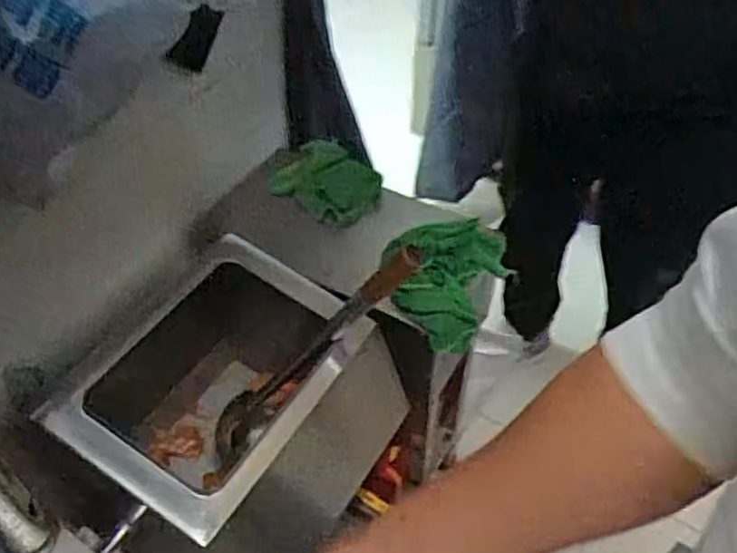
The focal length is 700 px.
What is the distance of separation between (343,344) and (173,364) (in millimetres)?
314

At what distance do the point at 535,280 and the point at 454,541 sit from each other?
113.1 cm

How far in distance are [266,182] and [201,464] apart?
437 millimetres

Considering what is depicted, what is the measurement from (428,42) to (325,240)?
39.54 inches

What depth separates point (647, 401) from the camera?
1.210 ft

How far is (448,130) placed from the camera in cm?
189.2

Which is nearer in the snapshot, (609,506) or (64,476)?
(609,506)

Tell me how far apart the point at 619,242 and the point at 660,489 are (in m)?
1.145

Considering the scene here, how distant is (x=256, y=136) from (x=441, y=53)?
581 millimetres

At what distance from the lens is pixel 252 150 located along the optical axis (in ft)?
3.853

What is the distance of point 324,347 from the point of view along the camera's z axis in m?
0.854

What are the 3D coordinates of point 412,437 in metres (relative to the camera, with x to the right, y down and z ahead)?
(0.079, 0.291, 1.271)

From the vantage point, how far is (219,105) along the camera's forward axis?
1.078 metres

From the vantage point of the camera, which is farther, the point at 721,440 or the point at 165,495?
the point at 165,495

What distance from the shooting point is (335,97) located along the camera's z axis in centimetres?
121.0

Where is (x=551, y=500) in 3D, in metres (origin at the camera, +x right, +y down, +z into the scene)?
(0.105, 0.129, 0.403)

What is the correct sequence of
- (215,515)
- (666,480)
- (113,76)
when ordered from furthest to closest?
(113,76) → (215,515) → (666,480)

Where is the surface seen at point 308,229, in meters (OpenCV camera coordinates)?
(-0.097, -0.076, 1.135)

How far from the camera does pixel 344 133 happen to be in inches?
50.58

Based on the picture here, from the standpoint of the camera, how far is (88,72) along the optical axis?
82.3 cm

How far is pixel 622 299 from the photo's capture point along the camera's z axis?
157.8cm

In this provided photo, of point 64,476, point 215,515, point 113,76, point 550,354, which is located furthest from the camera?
point 550,354
